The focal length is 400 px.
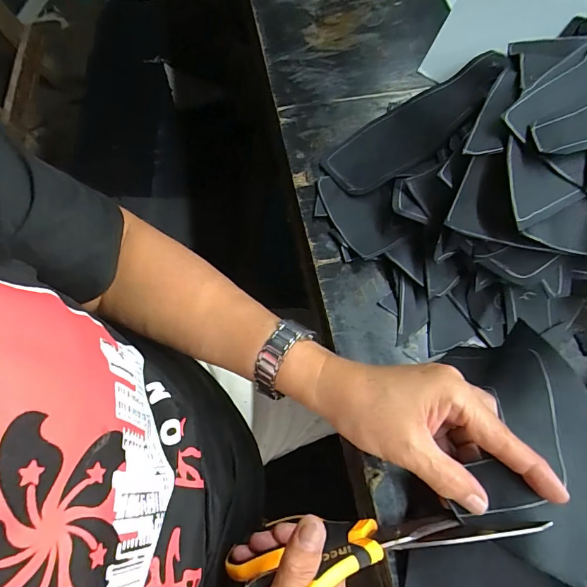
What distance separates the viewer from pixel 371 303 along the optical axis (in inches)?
13.00

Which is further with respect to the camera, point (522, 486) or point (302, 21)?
point (302, 21)

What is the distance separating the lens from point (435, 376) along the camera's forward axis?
242 millimetres

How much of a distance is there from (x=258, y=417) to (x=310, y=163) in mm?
267

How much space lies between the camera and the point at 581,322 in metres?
0.323

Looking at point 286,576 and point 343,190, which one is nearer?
point 286,576

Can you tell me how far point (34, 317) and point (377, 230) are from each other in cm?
25.9

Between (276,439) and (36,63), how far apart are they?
157.9 cm

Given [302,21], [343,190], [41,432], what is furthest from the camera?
[302,21]

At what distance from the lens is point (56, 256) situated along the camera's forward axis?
0.231m

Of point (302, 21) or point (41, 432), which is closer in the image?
point (41, 432)

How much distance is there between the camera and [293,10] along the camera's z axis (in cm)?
45.7

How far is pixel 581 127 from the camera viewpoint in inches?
10.18

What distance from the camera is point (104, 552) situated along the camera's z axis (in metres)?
0.170

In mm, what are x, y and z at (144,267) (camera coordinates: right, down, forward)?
(-108, -19, 291)

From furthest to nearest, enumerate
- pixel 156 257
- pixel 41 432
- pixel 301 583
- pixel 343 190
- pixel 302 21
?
pixel 302 21, pixel 343 190, pixel 156 257, pixel 301 583, pixel 41 432

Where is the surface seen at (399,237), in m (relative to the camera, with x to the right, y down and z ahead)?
(0.089, -0.047, 0.335)

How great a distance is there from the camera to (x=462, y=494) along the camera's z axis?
0.766 ft

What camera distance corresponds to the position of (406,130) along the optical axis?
368 millimetres

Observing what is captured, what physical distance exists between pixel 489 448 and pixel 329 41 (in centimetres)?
42.4

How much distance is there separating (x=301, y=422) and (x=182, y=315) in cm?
23.6

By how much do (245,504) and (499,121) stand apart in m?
0.341

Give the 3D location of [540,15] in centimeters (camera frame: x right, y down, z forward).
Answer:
(22.3, -25.2, 36.3)
